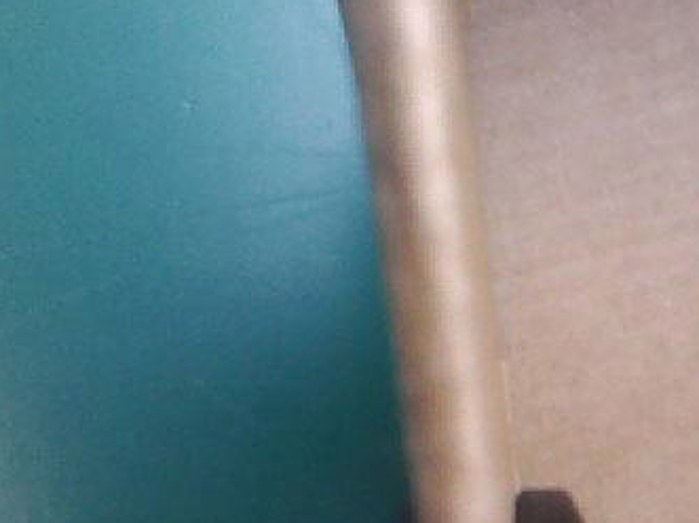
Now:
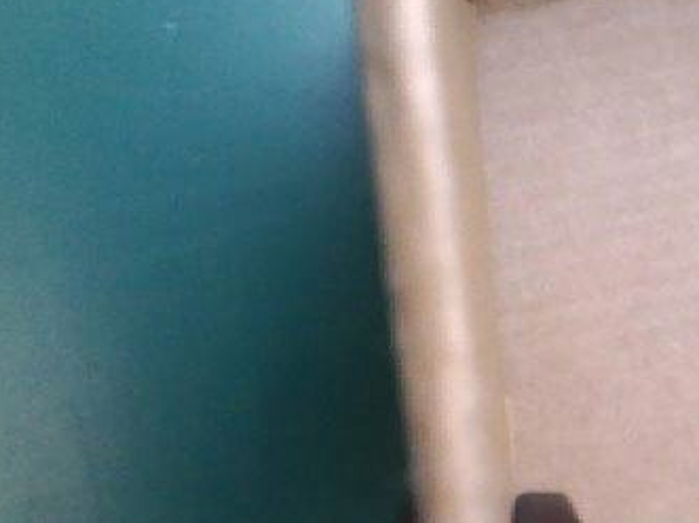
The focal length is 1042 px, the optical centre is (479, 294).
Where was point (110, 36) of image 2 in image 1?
[166, 109]
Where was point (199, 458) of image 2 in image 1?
[217, 394]
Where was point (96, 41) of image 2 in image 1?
[157, 112]
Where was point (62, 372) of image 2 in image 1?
[124, 333]
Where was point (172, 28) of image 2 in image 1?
[207, 104]
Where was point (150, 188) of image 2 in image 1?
[189, 208]
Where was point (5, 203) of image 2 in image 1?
[91, 218]
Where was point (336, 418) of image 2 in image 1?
[313, 365]
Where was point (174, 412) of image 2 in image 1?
[200, 361]
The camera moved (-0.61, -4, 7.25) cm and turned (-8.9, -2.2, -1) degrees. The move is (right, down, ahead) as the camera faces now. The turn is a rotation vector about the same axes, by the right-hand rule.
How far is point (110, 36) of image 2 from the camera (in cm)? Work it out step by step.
Same point in image 1: (166, 109)
Lens distortion: small
Corrected for the turn = (166, 109) rotated by (8.9, 2.2, 1) degrees = (202, -66)
Shift in y = -66 − 36 = -102 px
Pixels from centre = -66 − 294 = -360 px
Depth = (focal length × move down − pixels from centre × move ahead) ÷ shift = (1042 × (-4) − (-360) × 7.25) ÷ (-102) = (-4168 − (-2610)) ÷ (-102) = -1558 ÷ (-102) = 15.3 cm
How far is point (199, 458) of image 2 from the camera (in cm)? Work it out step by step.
Same point in image 1: (217, 394)
Lens distortion: small
Corrected for the turn = (217, 394) rotated by (8.9, 2.2, 1) degrees = (260, 227)
Shift in y = 227 − 458 = -231 px
Pixels from centre = 227 − 294 = -67 px
Depth = (focal length × move down − pixels from centre × move ahead) ÷ shift = (1042 × (-4) − (-67) × 7.25) ÷ (-231) = (-4168 − (-485.75)) ÷ (-231) = -3682.25 ÷ (-231) = 15.9 cm
